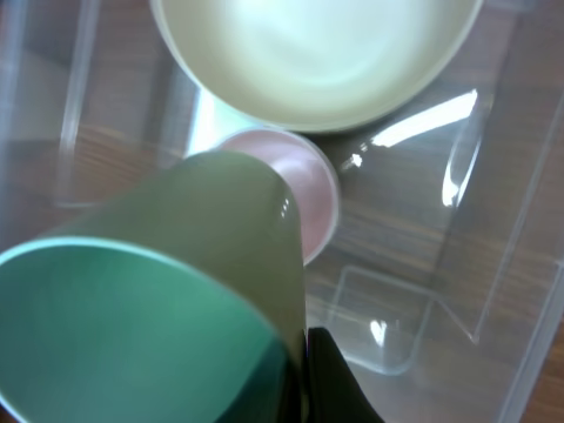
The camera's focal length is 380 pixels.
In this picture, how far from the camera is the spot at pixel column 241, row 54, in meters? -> 0.245 m
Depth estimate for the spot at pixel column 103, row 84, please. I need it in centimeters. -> 33.1 cm
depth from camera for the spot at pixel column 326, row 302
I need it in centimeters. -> 30.5 cm
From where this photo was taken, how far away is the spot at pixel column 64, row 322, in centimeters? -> 11.1 cm
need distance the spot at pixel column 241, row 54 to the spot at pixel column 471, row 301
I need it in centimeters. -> 24.1 cm
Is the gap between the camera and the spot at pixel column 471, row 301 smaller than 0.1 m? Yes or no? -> no
